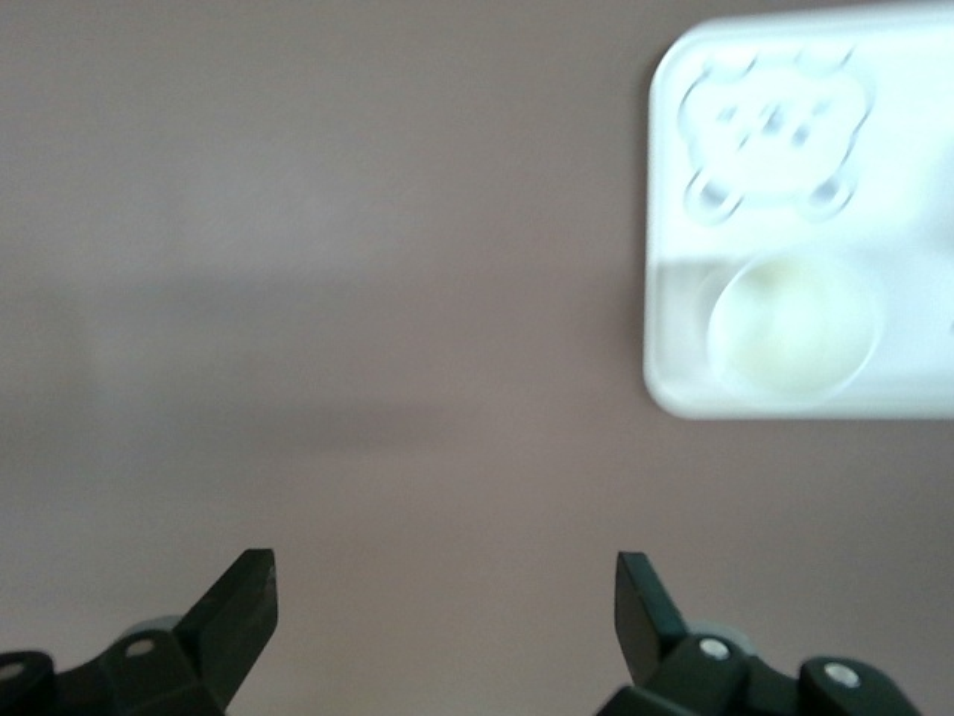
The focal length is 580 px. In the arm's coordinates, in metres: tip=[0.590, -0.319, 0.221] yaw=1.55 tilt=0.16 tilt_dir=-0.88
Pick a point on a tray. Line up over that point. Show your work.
Tray: pixel (674, 299)
Spot straight below the gripper: (508, 392)
Offset right in the image ≈ 0.103 m
Offset up in the image ≈ 0.061 m
Image right, in the arm's axes = (cos(yaw), sin(yaw)) = (cos(1.55), sin(1.55)) = (0.021, 1.000)
Image up, in the arm's axes = (-sin(yaw), cos(yaw)) = (-1.000, 0.021)
Move = offset right × image right + offset up × image up = 0.103 × (0.021, 1.000) + 0.061 × (-1.000, 0.021) = (-0.059, 0.104) m
Goal = tip + move = (0.590, -0.319) + (-0.059, 0.104) = (0.531, -0.215) m
Length of the move = √((-0.059)² + 0.104²) = 0.120 m
Already lined up (within 0.02 m)? 0.120 ≥ 0.02, so no
